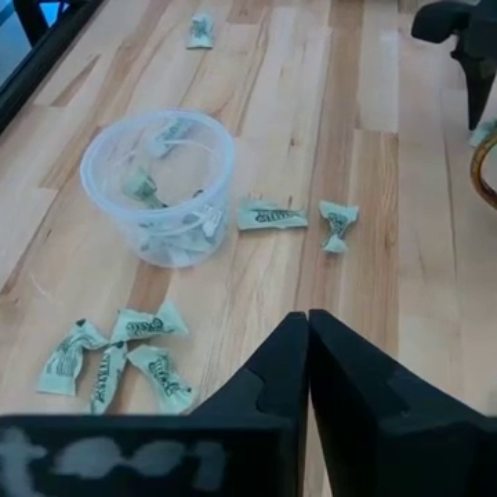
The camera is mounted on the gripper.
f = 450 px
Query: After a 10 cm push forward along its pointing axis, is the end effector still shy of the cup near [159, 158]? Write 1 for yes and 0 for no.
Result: 1
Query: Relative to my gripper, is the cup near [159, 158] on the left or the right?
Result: left
